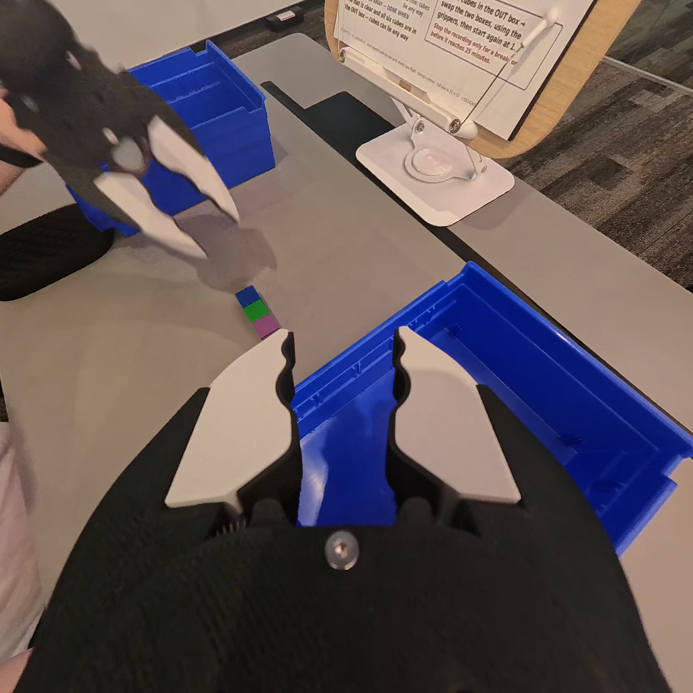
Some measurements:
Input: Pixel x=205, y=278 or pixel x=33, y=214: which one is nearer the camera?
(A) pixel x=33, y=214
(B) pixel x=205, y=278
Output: B
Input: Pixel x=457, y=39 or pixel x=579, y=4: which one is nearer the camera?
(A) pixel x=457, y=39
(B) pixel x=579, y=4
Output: B
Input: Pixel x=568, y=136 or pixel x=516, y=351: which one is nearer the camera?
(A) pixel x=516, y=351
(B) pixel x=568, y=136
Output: A
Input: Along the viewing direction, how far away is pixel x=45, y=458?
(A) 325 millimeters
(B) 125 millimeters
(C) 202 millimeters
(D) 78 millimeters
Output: A
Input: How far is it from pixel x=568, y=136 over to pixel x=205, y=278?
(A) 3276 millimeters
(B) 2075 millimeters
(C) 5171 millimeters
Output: B
